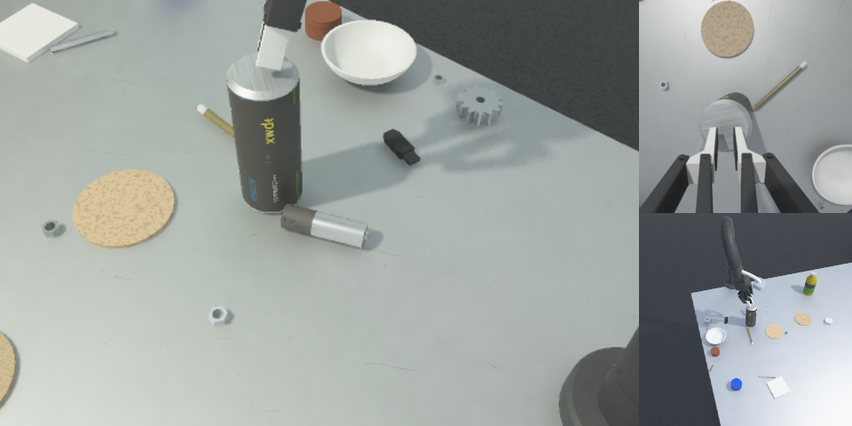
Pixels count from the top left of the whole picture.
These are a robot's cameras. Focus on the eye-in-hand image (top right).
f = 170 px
Along the tool axis, the nut near (661,85) sits beyond the tool tip by 16.2cm.
Along the tool axis, the bowl sits beyond the tool tip by 8.2cm.
Along the tool axis, the pen sits beyond the tool tip by 13.0cm.
Along the tool axis, the coaster near (727,28) sits beyond the tool tip by 17.0cm.
Along the tool axis, the can sits beyond the tool tip by 1.2cm.
Taken left-right from the claw, the coaster near (727,28) is located 0.5cm right.
To point right at the can, I need to shift 0.2cm right and 1.0cm up.
